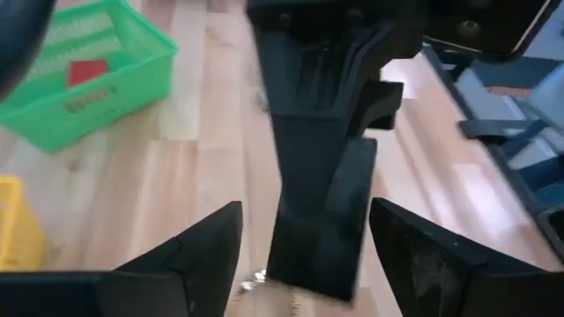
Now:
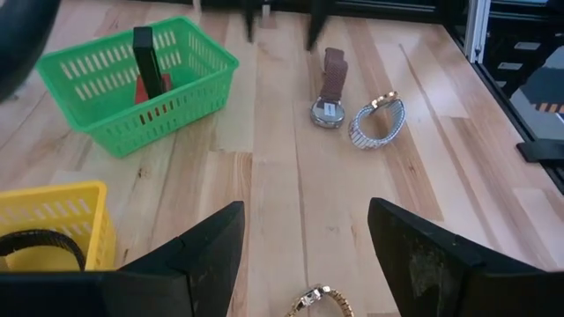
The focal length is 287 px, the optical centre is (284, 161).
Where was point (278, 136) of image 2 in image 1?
[225, 122]
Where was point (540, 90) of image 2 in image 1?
[490, 75]
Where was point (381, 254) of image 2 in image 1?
on the gripper
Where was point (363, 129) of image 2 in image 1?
hidden
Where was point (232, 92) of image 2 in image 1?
[176, 78]
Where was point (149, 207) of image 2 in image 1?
[83, 202]
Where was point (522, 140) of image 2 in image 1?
[463, 118]
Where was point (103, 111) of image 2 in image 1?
[30, 101]
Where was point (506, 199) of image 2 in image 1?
[447, 174]
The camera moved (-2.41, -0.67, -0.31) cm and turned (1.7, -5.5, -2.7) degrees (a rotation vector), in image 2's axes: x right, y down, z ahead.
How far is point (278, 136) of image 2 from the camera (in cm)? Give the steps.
Match in image 1: (225, 122)
Lens distortion: small
Without the rotation = (225, 122) rotated by (-1.7, 5.5, 2.7) degrees = (255, 129)
Shift in x = 255 − 278 = -23 px
Pixels from centre = 255 − 284 = -29 px
Depth = (focal length × move right − pixels from centre × move ahead) / shift = (287 × (-2.41) − (-29) × (-0.31)) / (-23) = (-691.67 − 8.99) / (-23) = -700.66 / (-23) = 30.5 cm
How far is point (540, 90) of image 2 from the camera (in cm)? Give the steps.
Match in image 1: (490, 75)
Lens distortion: small
Without the rotation = (490, 75) rotated by (-1.7, 5.5, 2.7) degrees = (537, 89)
Shift in x = 537 − 540 = -3 px, too small to triangulate
Estimated depth ≈ 180.2 cm
